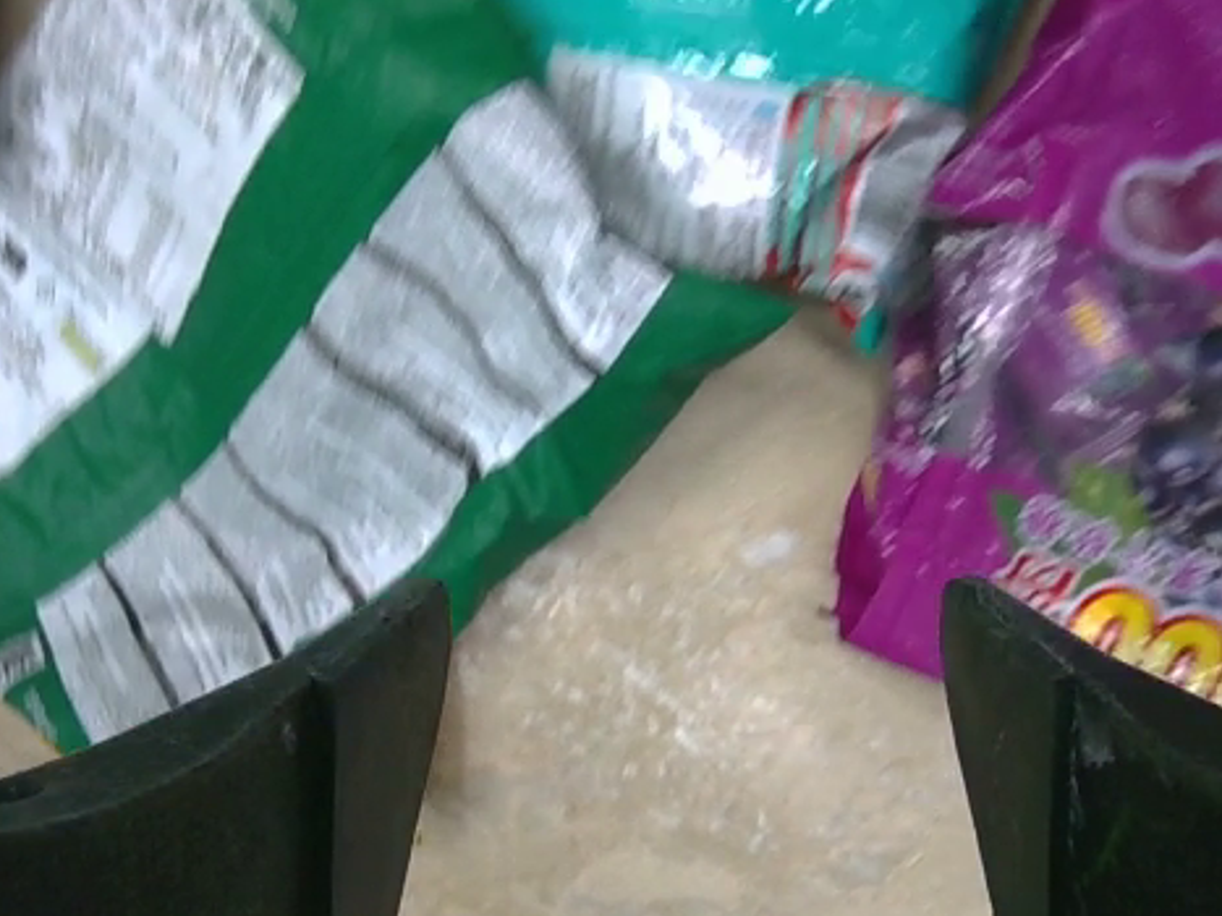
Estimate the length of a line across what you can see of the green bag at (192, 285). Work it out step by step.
True span ≈ 18.0 cm
Edge pixels: (6, 79), (478, 601)
Apparent span = √((478 - 6)² + (601 - 79)²) = 704 px
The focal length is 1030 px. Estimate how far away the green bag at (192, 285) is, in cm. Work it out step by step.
Depth = focal length · true span / apparent span = 1030 · 18.0 / 704 = 26.3 cm
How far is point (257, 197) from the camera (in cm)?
23.8
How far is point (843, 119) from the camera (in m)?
0.223
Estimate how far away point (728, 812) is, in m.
0.296
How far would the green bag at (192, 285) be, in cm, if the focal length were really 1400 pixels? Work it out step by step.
Depth = focal length · true span / apparent span = 1400 · 18.0 / 704 = 35.8 cm
